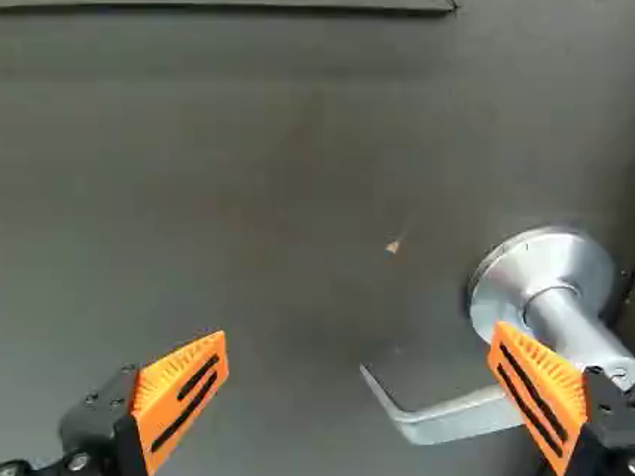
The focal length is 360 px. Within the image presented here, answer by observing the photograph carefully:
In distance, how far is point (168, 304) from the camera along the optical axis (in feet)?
0.72

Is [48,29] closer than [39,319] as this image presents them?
Yes

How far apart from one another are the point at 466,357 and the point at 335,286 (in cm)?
10.8

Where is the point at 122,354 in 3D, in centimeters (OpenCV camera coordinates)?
(-12.6, 7.6, 23.7)

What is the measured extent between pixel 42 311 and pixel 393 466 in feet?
0.91

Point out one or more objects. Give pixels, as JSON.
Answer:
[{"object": "silver lever handle", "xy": [455, 415]}]

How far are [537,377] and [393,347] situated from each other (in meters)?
0.11

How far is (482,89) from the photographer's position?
0.16 metres

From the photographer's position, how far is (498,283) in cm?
19.6

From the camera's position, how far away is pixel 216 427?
264mm

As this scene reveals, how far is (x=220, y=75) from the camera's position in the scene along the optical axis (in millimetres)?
167

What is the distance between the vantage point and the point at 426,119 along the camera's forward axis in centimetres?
17.0

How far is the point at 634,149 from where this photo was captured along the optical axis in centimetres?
17.1

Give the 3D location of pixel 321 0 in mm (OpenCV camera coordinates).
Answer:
(2, -93, 146)

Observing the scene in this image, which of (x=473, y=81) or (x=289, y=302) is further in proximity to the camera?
(x=289, y=302)

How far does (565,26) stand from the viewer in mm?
151

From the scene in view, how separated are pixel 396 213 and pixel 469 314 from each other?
81 millimetres
